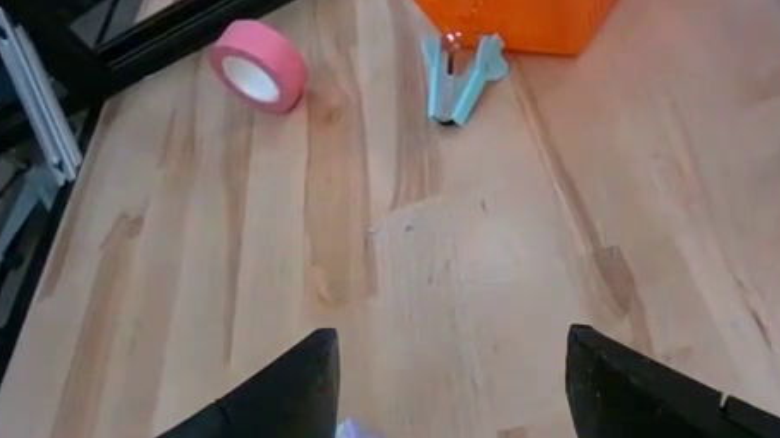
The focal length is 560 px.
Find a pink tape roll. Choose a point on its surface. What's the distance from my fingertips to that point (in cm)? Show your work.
Where the fingertips would meet: pixel (464, 358), depth ~ 10.9 cm
Pink tape roll: pixel (255, 59), depth ~ 35.9 cm
Ahead = object depth - fingertip depth = 35.9 - 10.9 = 25.0 cm
Right of the fingertips ~ -11.0 cm
Down from the fingertips ~ -14.9 cm
Distance = sqrt(ahead**2 + right**2 + down**2) = sqrt(25.0**2 + (-11.0)**2 + (-14.9)**2) = 31.1 cm
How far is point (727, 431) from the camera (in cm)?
6.8
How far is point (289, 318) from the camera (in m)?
0.289
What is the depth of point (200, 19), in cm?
50.3
